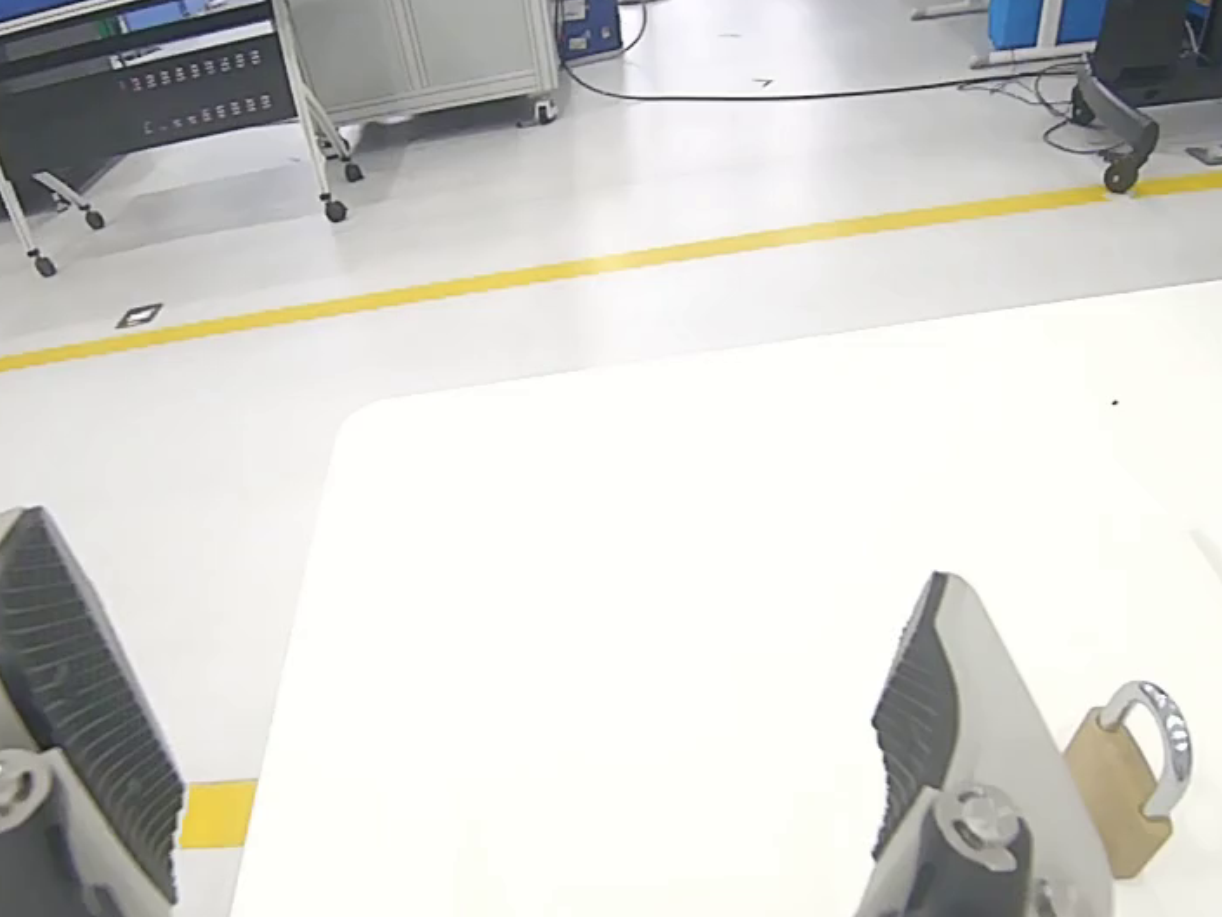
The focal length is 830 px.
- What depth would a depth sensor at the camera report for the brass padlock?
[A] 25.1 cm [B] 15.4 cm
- A
